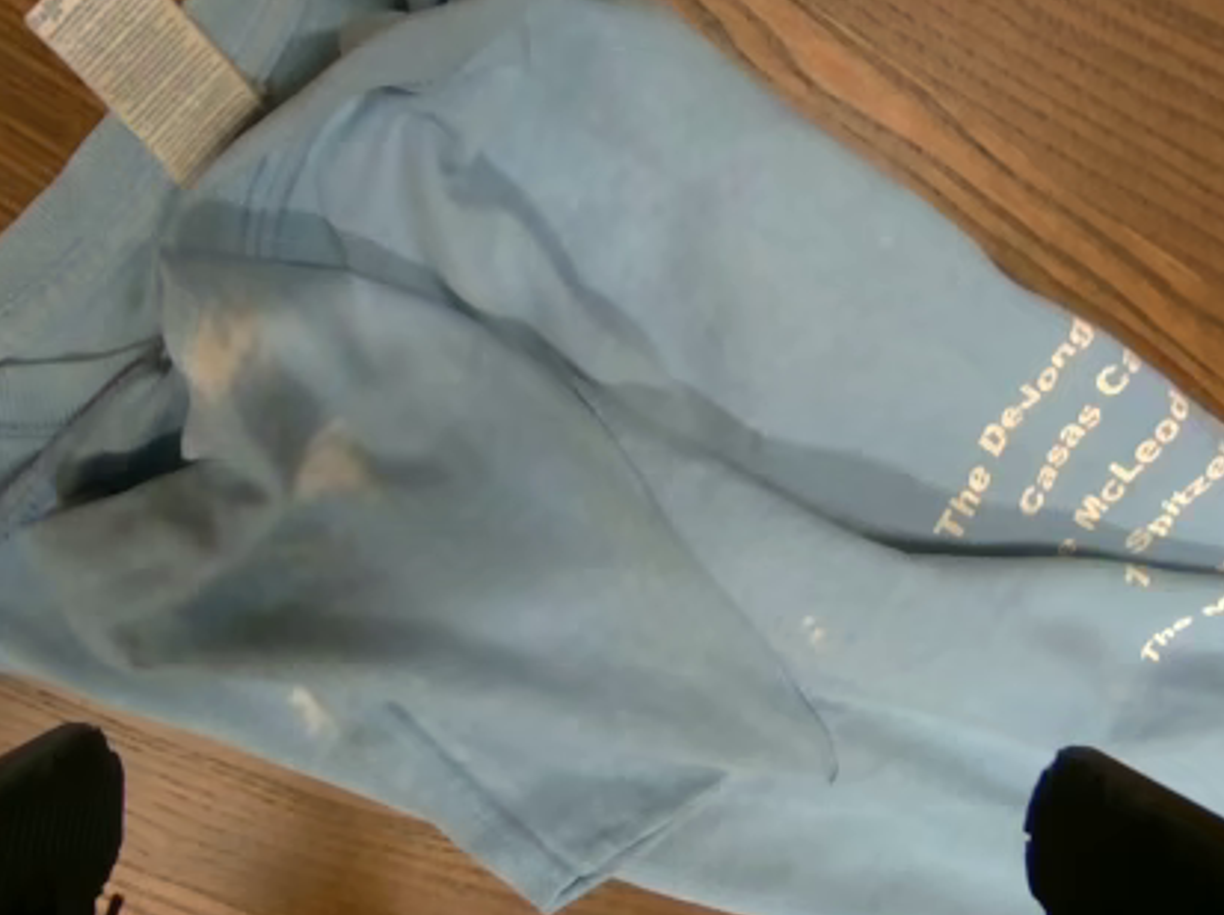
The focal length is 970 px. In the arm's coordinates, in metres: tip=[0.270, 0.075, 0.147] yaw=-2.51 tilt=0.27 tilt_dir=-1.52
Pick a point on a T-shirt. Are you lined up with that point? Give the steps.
T-shirt: at (508, 454)
Where the gripper would land: (487, 431)
Gap right in the picture ≈ 0.005 m
Gap up in the picture ≈ -0.006 m
Picture right, in the arm's axes = (cos(yaw), sin(yaw)) = (cos(-2.51), sin(-2.51)) = (-0.807, -0.590)
Picture up, in the arm's axes = (-sin(yaw), cos(yaw)) = (0.590, -0.807)
Move = gap right × picture right + gap up × picture up = 0.005 × (-0.807, -0.590) + (-0.006) × (0.590, -0.807) = (-0.008, 0.002) m
New position = tip + move = (0.270, 0.075) + (-0.008, 0.002) = (0.262, 0.077) m
Length of the move = √((-0.008)² + 0.002²) = 0.008 m
Lined up (within 0.02 m)? 0.008 < 0.02, so yes
